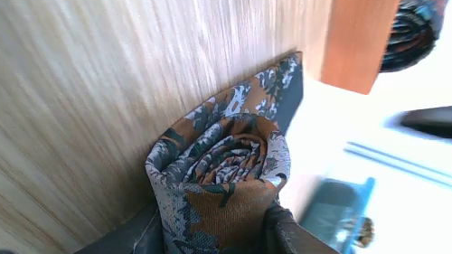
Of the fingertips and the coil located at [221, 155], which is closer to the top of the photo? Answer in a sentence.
The coil located at [221, 155] is nearer the top of the photo than the fingertips.
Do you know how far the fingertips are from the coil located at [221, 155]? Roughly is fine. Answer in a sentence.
The distance from the fingertips to the coil is 20 mm.
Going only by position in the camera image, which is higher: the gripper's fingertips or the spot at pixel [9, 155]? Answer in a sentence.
In the camera image, the spot at pixel [9, 155] appears higher than the gripper's fingertips.
